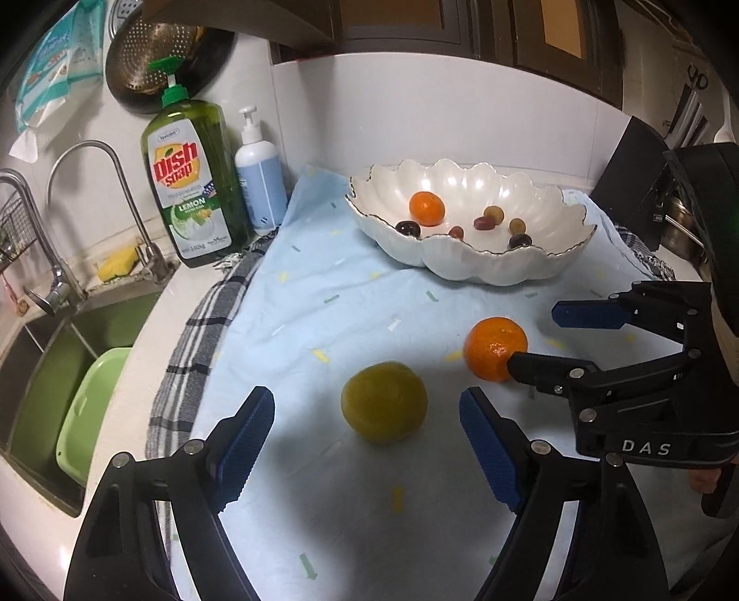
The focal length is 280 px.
(1) Which is nearer to the camera, would you say: the spot at (x=512, y=261) or the spot at (x=422, y=150)?
A) the spot at (x=422, y=150)
B) the spot at (x=512, y=261)
Solution: B
(2) I'd like the distance from the camera to the spot at (x=293, y=469).
A) 4 cm
B) 15 cm
C) 28 cm
D) 8 cm
Solution: B
(3) What is the distance between the camera and the spot at (x=240, y=327)?
A) 49 cm
B) 23 cm
Solution: B
(4) Estimate how far from the lens the spot at (x=386, y=149) is.
A) 9 cm
B) 38 cm
C) 18 cm
Solution: B
(5) What depth does the camera see the spot at (x=607, y=272) at?
A) 26 cm
B) 6 cm
C) 12 cm
Solution: A
